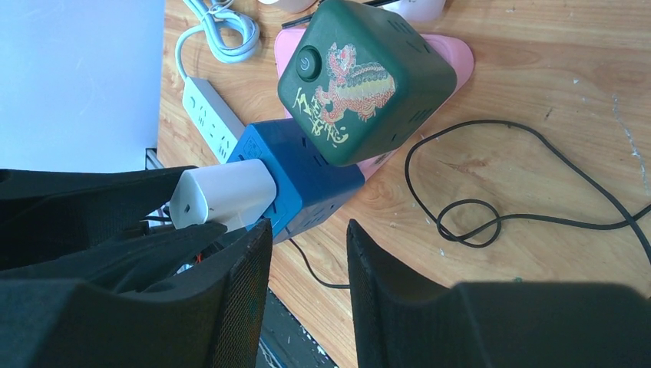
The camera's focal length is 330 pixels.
If I want a cropped picture showing the green charger plug at x=367, y=80 without the white power strip at x=220, y=126, should I cut from the right or left side?
left

Scanning the image like a line of Arabic text, which would you come to first, the white power strip at x=220, y=126 or the green charger plug at x=367, y=80?
the green charger plug

